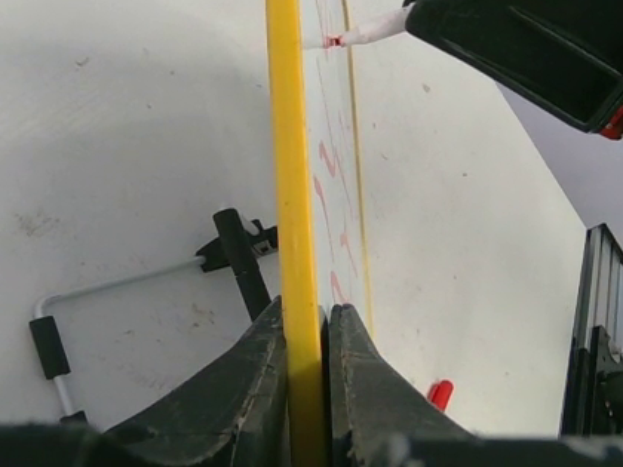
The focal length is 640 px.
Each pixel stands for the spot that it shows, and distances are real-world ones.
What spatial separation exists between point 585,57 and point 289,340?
17.8 centimetres

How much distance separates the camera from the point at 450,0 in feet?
0.751

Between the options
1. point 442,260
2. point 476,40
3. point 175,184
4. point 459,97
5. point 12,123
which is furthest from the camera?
point 459,97

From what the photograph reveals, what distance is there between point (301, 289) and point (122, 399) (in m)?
0.215

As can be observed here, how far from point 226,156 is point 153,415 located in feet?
1.102

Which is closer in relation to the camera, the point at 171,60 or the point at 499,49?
the point at 499,49

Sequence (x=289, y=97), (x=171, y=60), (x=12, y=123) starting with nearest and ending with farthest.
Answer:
(x=289, y=97) < (x=12, y=123) < (x=171, y=60)

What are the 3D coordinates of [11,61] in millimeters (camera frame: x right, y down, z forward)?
(-148, -85, 323)

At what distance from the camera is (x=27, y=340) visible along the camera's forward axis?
0.281m

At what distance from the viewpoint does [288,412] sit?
4.08 inches

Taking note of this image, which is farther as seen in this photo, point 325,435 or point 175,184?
point 175,184

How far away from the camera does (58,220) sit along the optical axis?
31.2 centimetres

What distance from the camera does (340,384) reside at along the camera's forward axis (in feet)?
0.304

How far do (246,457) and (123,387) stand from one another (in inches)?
9.97

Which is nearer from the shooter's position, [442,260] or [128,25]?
[128,25]

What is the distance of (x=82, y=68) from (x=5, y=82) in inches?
1.82

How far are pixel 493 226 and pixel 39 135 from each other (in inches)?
18.45

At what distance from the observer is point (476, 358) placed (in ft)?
1.775

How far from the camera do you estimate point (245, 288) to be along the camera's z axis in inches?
14.38

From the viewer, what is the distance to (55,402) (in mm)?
279

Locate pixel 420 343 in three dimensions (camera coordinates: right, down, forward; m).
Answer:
(0.084, 0.085, 0.491)

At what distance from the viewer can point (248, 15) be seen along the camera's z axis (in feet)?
1.569

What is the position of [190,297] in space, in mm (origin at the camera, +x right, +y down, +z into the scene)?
(-65, 35, 351)
